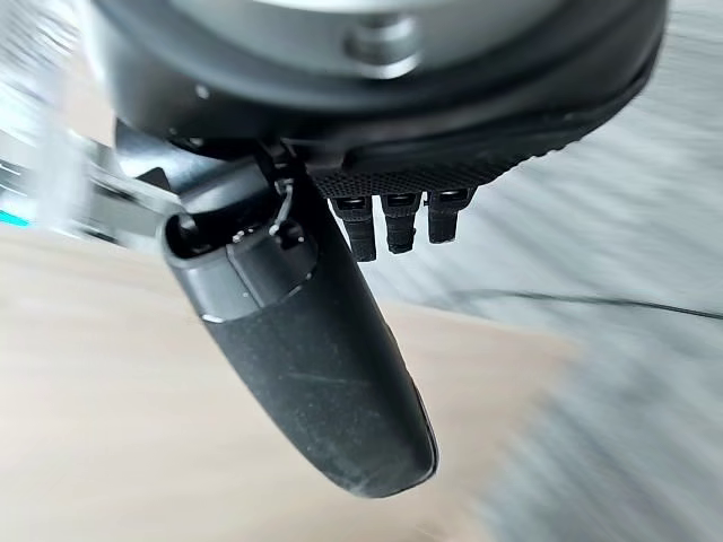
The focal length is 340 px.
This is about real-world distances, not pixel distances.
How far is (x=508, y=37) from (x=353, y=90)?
0.078 ft

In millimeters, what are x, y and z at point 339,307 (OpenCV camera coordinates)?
(-5, 5, 72)

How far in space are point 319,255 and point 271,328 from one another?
0.055 ft

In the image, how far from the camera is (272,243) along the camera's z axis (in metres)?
0.06

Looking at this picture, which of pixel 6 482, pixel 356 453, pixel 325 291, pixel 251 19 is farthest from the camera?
pixel 6 482

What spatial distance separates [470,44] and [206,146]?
1.80 inches

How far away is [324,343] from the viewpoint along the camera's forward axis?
0.237ft

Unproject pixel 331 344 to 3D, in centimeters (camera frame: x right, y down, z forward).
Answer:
(-0.6, 1.3, 7.3)

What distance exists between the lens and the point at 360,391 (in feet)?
0.27

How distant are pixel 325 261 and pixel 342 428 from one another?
44mm

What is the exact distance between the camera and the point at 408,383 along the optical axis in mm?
95

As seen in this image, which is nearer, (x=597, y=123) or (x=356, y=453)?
(x=597, y=123)

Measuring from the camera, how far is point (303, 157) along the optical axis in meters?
0.06

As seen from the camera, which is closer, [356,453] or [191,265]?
[191,265]

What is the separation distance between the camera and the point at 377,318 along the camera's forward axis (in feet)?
0.28

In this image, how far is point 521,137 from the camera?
6.1cm

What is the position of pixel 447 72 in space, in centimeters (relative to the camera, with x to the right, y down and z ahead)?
(1.3, -3.3, 5.3)

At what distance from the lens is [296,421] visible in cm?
8.0

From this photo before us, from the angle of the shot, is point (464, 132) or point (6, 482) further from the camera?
point (6, 482)

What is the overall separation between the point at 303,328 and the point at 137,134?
4.6 cm

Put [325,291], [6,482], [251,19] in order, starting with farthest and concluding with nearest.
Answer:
[6,482] > [325,291] > [251,19]

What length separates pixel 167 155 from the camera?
62mm
